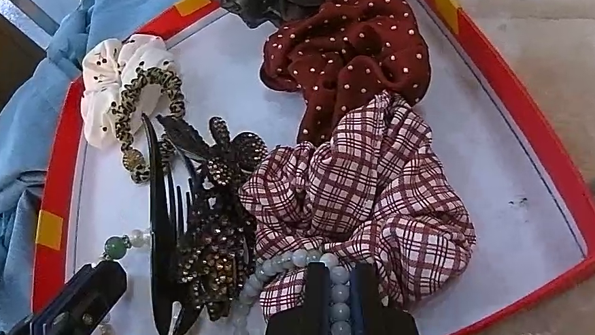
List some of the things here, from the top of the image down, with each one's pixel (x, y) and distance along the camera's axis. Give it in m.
white scrunchie: [112, 63], 0.264 m
gold black beaded bracelet: [134, 161], 0.224 m
plaid scrunchie: [377, 192], 0.134 m

